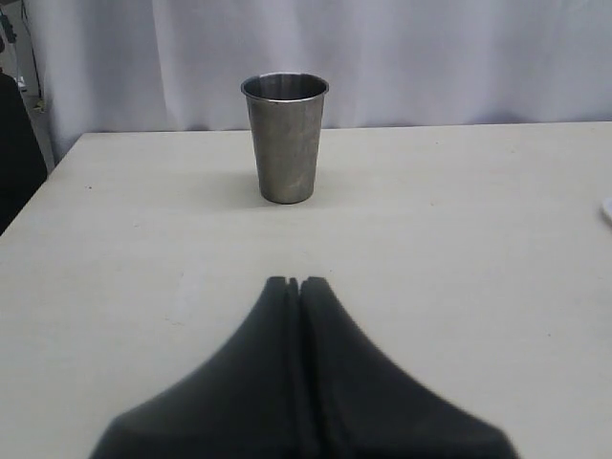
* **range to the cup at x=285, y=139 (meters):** 0.471
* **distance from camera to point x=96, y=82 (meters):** 0.643
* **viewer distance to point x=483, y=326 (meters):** 0.367
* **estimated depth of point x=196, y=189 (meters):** 0.546
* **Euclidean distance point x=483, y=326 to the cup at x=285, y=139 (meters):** 0.248
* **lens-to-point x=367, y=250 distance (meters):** 0.449
